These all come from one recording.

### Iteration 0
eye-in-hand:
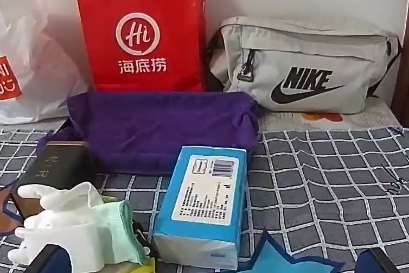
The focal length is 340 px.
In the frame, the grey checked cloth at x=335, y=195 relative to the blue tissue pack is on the right.
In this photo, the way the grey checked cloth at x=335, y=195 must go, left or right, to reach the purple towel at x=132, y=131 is left.

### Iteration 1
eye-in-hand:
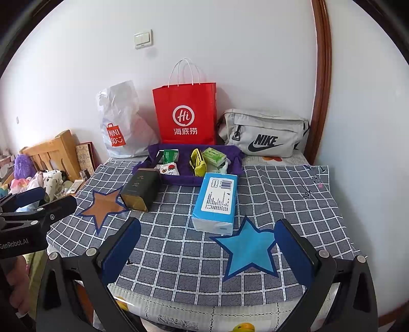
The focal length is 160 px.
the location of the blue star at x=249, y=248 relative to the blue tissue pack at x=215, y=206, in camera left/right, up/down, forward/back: 7.5 cm to the right, 9.0 cm down and 3.5 cm back
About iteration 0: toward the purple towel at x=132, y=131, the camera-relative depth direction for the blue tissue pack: farther
